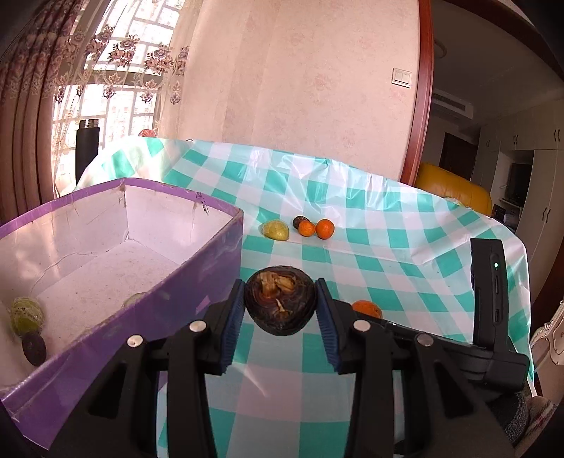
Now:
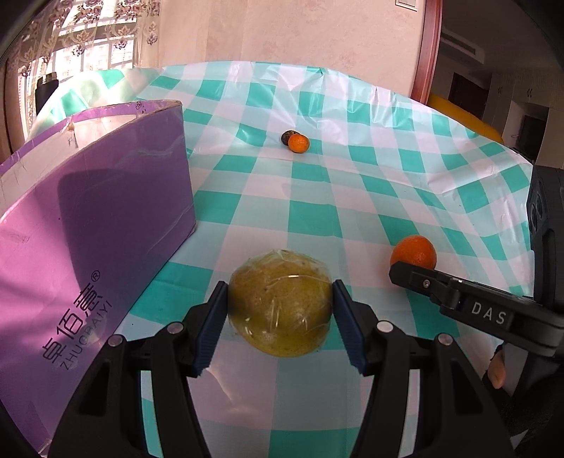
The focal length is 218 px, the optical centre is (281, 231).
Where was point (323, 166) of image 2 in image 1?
[325, 248]
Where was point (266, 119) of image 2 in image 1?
[280, 204]
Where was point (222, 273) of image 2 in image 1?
hidden
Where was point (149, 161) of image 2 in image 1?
[227, 253]
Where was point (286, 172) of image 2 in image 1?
[297, 254]
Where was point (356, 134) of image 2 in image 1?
[353, 217]
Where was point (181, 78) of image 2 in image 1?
[208, 155]
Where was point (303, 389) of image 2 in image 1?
[319, 396]
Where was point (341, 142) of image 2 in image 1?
[340, 225]
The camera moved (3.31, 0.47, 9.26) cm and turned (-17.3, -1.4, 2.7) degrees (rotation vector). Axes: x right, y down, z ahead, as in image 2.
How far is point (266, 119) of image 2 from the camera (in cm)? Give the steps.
Match in image 1: (280, 204)
Lens distortion: too large to triangulate
Estimated depth ≈ 40.7 cm
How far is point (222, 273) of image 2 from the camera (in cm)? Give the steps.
Match in image 1: hidden, so can't triangulate
Estimated depth ≈ 16.7 cm
